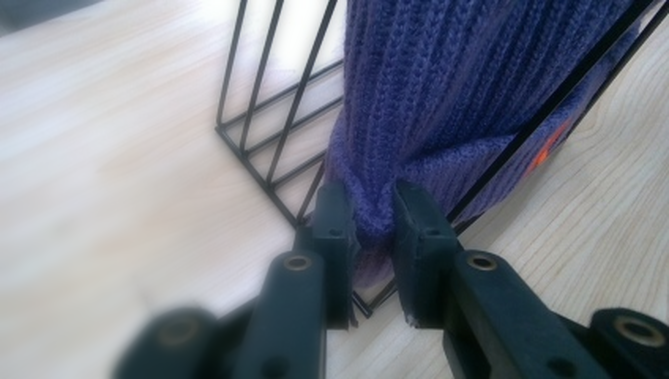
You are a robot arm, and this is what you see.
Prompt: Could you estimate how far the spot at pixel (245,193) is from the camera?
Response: 21.5 centimetres

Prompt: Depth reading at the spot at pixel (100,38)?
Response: 28.8 centimetres

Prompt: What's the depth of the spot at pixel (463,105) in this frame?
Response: 9.0 centimetres

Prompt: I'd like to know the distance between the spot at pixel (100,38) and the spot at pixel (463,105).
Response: 32.3 centimetres

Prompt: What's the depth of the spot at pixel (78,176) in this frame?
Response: 22.0 centimetres

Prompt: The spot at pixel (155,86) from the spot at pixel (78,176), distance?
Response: 8.7 centimetres

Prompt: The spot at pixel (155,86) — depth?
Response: 26.1 centimetres

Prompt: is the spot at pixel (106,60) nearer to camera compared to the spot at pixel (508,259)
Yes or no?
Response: no

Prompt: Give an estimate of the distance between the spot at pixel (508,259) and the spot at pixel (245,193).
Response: 16.2 centimetres

